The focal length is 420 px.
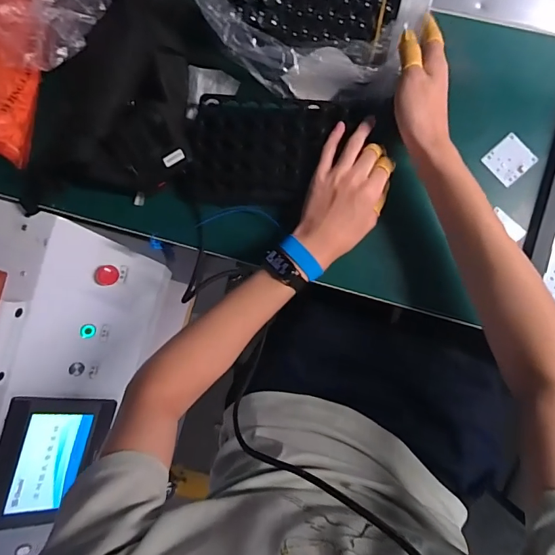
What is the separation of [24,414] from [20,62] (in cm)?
44.7

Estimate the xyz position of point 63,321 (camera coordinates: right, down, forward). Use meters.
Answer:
(-0.301, 0.062, 0.595)

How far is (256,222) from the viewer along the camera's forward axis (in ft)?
1.68

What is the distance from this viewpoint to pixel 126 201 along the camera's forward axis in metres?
0.53

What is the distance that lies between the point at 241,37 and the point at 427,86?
0.20 metres

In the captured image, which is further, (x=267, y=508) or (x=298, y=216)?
(x=298, y=216)

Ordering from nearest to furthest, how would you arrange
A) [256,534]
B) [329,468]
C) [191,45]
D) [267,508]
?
[256,534] < [267,508] < [329,468] < [191,45]

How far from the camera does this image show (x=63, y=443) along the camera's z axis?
2.029 ft

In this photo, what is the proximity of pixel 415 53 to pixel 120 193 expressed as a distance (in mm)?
373

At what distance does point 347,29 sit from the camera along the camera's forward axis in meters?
0.46

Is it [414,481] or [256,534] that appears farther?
[414,481]

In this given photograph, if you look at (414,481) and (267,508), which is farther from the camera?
(414,481)

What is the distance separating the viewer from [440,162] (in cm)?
40.7

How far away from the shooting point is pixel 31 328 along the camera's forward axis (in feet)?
1.87

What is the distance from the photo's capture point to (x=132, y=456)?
1.176ft

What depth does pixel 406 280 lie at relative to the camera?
19.19 inches

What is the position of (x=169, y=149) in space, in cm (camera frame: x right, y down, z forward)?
(-12.4, -14.7, 48.5)

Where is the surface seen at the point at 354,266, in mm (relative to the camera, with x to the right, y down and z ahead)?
(88, -13, 481)

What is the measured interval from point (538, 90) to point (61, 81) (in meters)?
0.56

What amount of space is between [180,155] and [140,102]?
7.5 cm

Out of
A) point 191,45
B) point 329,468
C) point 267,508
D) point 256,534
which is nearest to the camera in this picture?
point 256,534

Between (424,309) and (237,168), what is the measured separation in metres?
0.27

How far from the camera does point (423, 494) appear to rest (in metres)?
0.48
